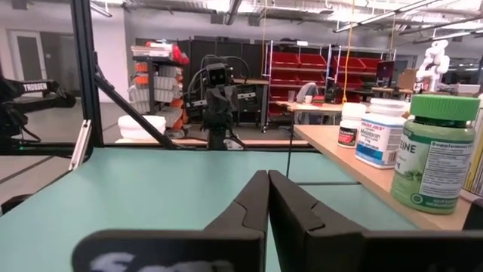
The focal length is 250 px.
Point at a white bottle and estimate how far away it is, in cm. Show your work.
Position in the image: (383, 122)
Endpoints: (372, 166), (388, 100)
Span in pixels = √((388 − 372)² + (166 − 100)²) = 68 px
True span ≈ 8.4 cm
Depth = focal length × true span ÷ span in pixels = 250 × 8.4 ÷ 68 = 30.9 cm
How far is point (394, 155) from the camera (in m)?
0.29
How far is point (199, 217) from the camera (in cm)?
43.7
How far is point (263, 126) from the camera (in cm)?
396.9
